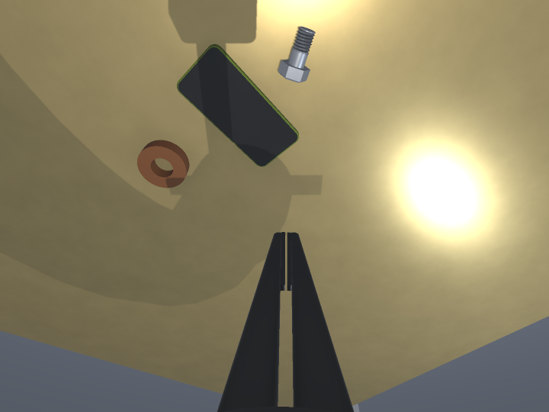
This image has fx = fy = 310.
1. does the camera sit more than 20 centimetres from the bolt seen at column 298, row 57
Yes.
2. How far does the spot at pixel column 156, row 3 lie from the point of view of this shot, in centimetres?
Approx. 34.5 centimetres.
3. How far does the camera sit from the phone seen at column 236, row 106, in centimetres?
Approx. 40.6 centimetres.
4. Which lies at the greater depth: the spot at pixel column 109, row 30 or the spot at pixel column 197, row 275?
The spot at pixel column 197, row 275.
5. What is the depth value of the spot at pixel column 221, row 11, in centimetres?
Approx. 34.8 centimetres.
6. How much greater is the camera distance to the spot at pixel column 509, row 203 than to the spot at pixel column 187, row 75, in centimetres?
Approx. 11.9 centimetres.
7. Please estimate how far the bolt seen at column 298, row 57 lies from the spot at pixel column 197, row 275. Measure in centimetres.
Approx. 45.3 centimetres.
